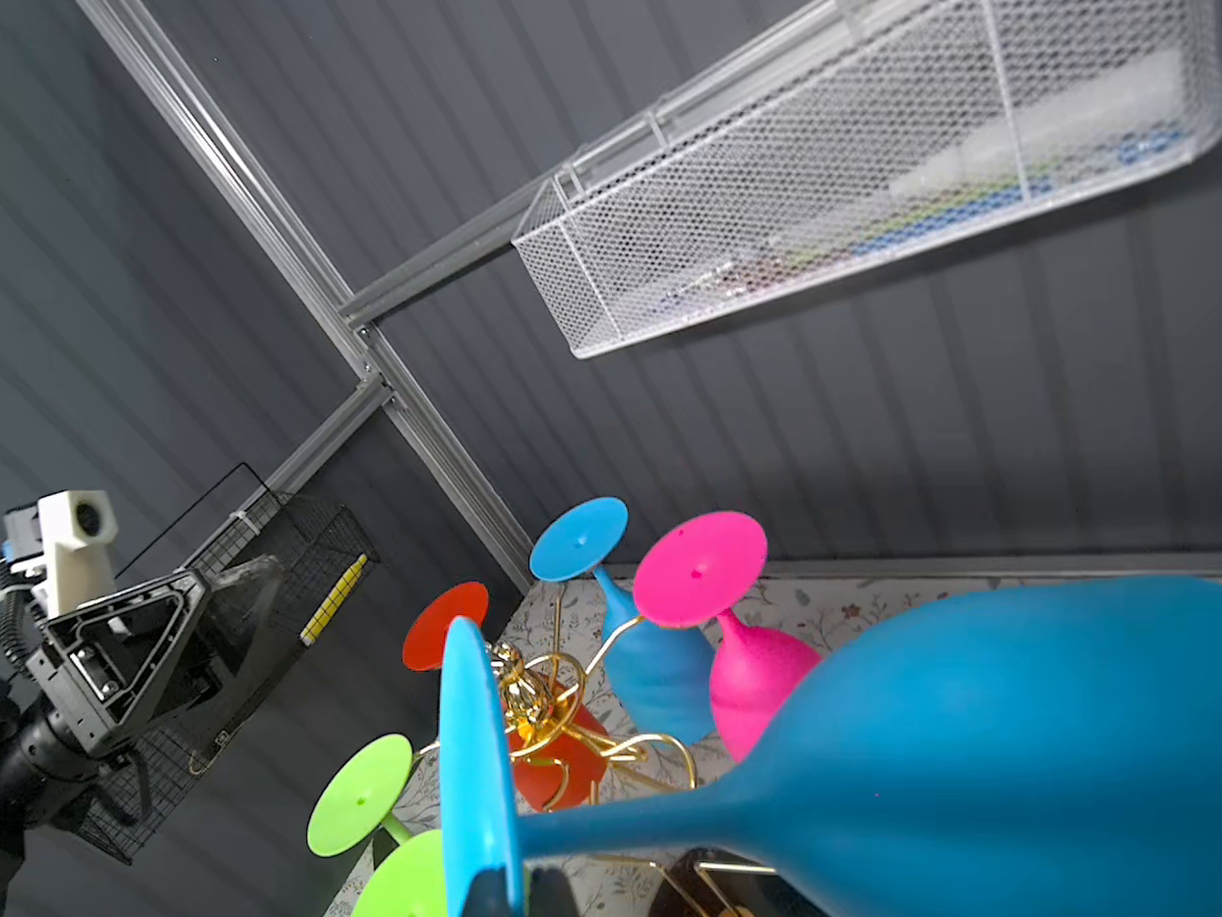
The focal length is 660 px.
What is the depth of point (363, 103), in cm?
67.1
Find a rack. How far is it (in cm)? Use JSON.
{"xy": [974, 91], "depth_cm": 33.1}
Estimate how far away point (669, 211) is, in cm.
43.2
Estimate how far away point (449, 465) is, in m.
1.005
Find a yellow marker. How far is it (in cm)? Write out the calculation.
Position in the image: (351, 576)
Endpoints: (304, 642), (366, 555)
Apparent size = sqrt((366 - 304)**2 + (642 - 555)**2) = 107 px
Actual size ~ 11.2 cm
Depth = focal length * actual size / apparent size = 660 * 11.2 / 107 = 69.1 cm
